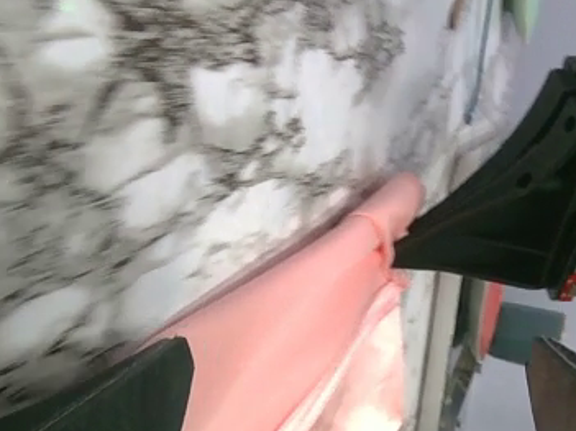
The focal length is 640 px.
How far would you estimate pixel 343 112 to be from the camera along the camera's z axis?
247 mm

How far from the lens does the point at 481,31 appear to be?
1.676ft

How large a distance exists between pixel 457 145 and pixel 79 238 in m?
0.409

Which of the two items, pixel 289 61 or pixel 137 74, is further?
pixel 289 61

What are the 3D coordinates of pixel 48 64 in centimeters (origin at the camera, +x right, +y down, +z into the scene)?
(-3.9, -2.4, 11.4)

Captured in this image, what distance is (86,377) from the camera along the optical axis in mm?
133

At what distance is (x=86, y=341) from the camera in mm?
132

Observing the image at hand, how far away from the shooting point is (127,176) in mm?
137

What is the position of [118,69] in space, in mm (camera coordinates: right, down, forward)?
(-32, -27, 130)

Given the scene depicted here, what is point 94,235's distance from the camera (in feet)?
0.425

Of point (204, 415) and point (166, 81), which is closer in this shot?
point (166, 81)

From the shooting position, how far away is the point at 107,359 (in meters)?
0.139

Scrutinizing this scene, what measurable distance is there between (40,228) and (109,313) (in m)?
0.028

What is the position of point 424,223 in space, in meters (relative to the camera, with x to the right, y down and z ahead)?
(0.068, 0.004, 0.315)

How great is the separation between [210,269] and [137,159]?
4.4 centimetres

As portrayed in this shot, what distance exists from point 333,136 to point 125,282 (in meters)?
0.121

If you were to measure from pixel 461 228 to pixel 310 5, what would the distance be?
145mm

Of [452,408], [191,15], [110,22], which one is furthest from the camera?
[452,408]

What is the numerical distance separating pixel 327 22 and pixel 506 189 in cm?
12.4

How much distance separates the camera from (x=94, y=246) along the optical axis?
0.427 feet

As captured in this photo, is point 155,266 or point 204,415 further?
point 204,415

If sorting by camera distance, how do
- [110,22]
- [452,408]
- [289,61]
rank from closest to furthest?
[110,22]
[289,61]
[452,408]

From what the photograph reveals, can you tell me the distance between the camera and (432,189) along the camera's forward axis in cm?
43.2
